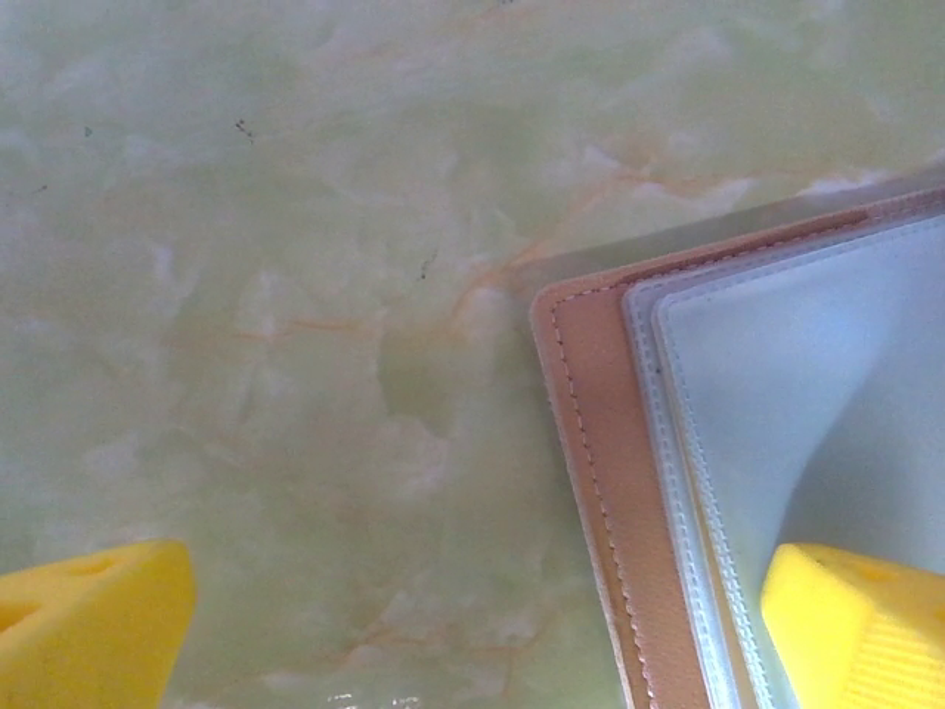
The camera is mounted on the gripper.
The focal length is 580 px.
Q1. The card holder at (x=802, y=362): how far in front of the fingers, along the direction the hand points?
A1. ~0.021 metres

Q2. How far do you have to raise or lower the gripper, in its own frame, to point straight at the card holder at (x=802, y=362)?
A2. up by 0.021 metres

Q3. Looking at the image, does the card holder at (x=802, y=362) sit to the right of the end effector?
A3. yes

